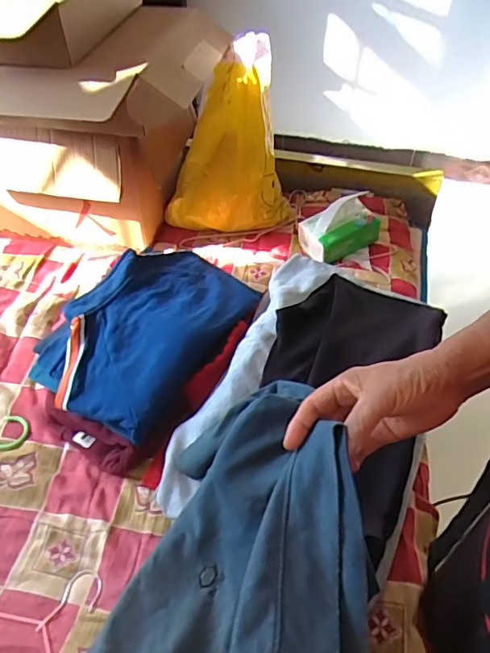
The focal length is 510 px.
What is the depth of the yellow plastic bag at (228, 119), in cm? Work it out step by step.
Endpoints: (237, 38), (263, 229)
Real size ~ 39.0 cm
Apparent size = sqrt((263 - 237)**2 + (229 - 38)**2) = 193 px
Distance = focal length * real size / apparent size = 510 * 39.0 / 193 = 103.1 cm
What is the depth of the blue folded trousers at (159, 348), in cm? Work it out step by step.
Endpoints: (201, 257), (71, 413)
Real size ~ 32.3 cm
Apparent size = sqrt((201 - 71)**2 + (413 - 257)**2) = 203 px
Distance = focal length * real size / apparent size = 510 * 32.3 / 203 = 81.1 cm
